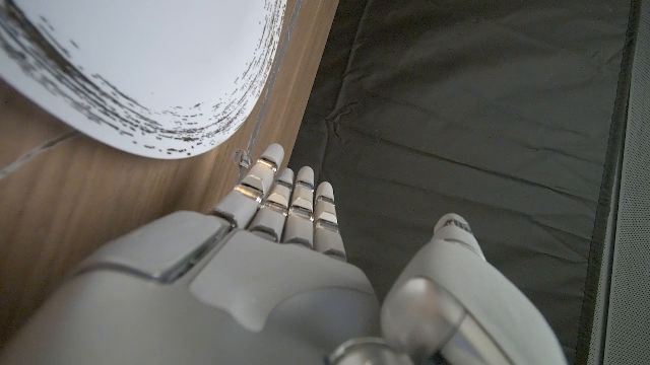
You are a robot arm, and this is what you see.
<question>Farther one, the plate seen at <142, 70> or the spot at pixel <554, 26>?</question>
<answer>the spot at pixel <554, 26></answer>
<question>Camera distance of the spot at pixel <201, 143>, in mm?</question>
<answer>About 170 mm from the camera.</answer>
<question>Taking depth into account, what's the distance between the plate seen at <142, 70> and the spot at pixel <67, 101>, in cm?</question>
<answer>My estimate is 4.6 cm.</answer>
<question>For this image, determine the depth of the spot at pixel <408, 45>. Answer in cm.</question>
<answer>Estimated at 62.4 cm.</answer>
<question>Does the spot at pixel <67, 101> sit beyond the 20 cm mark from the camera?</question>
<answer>Nope</answer>
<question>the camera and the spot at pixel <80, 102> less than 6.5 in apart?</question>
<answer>Yep</answer>
